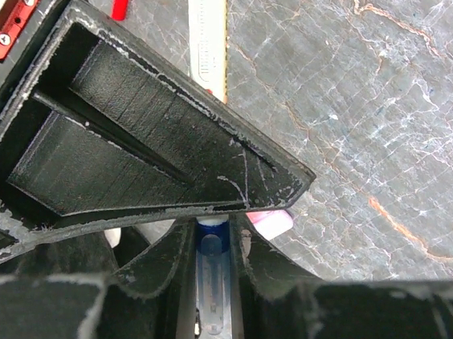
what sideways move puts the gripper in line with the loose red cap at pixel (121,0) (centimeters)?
Should be 8.3 centimeters left.
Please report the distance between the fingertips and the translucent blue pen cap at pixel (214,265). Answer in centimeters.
3.1 centimeters, roughly.
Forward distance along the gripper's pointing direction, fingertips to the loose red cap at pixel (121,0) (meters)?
Something like 0.232 meters.
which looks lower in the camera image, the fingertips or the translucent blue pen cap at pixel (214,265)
In the camera image, the translucent blue pen cap at pixel (214,265) appears lower than the fingertips.
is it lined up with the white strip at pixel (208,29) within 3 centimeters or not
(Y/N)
N.
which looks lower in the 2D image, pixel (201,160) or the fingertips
The fingertips are lower in the 2D image.
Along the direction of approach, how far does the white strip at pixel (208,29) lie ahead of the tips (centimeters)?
That'd be 1.5 centimeters.
